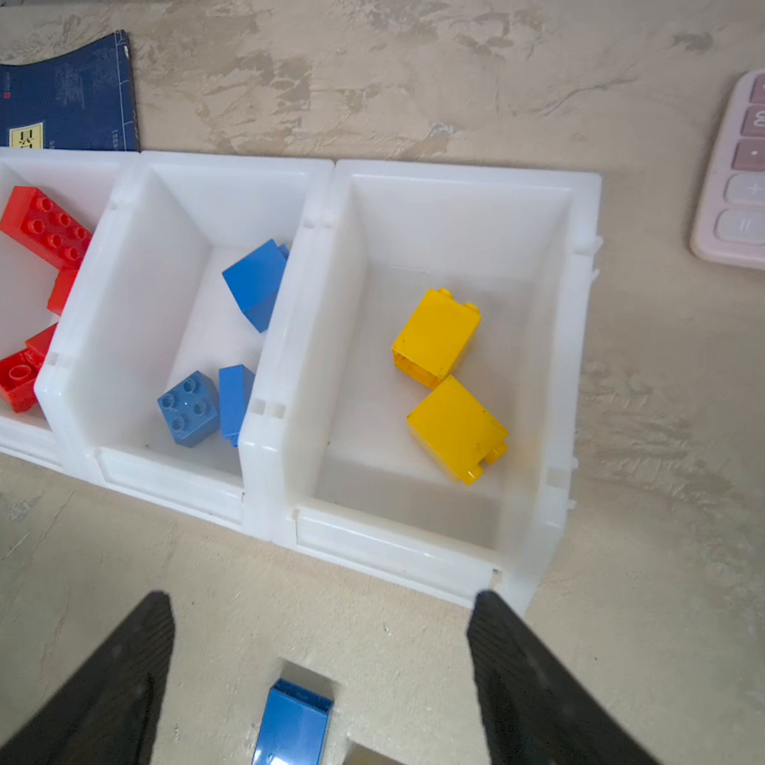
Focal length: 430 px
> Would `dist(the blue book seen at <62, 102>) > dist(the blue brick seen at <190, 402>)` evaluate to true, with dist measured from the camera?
Yes
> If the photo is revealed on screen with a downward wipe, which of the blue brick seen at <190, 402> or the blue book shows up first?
The blue book
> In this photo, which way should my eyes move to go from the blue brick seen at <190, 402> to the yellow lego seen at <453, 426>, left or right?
Right
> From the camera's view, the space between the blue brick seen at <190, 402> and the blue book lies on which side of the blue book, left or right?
Right
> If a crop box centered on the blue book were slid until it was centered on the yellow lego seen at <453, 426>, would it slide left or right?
Right
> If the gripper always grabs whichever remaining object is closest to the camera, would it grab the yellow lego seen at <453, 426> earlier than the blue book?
Yes
